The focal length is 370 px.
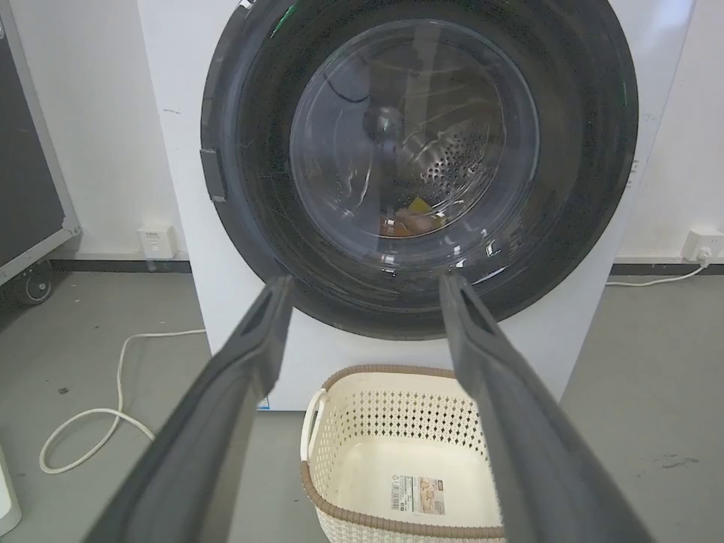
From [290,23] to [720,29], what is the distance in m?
1.106

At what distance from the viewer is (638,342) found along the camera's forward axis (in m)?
0.879

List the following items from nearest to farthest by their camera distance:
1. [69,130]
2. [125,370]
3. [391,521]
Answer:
1. [391,521]
2. [125,370]
3. [69,130]

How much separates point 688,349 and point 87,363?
1417mm

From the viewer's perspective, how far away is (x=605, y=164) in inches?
16.08

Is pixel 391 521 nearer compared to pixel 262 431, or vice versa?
pixel 391 521

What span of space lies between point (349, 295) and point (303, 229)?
110mm

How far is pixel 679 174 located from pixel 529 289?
90.0 cm

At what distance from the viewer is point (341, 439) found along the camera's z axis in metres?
0.633

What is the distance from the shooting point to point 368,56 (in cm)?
41.0

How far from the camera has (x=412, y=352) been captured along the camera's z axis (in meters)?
0.604

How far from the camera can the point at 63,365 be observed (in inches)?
33.01

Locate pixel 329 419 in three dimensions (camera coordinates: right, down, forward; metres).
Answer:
(-0.050, 0.231, 0.580)

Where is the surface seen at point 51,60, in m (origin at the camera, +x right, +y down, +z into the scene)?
(-0.793, -0.538, 0.904)

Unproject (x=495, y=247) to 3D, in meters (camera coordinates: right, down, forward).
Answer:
(0.180, -0.032, 0.489)

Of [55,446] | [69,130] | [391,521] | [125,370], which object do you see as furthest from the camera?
[69,130]

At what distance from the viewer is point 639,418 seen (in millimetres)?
690

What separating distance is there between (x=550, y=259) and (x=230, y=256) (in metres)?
0.433

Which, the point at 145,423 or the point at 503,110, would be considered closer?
the point at 503,110

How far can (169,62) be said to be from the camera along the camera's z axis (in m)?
0.408

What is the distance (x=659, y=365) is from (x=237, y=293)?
36.19 inches

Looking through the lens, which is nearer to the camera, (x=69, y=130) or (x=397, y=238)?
(x=397, y=238)

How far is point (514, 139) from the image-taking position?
1.486 ft
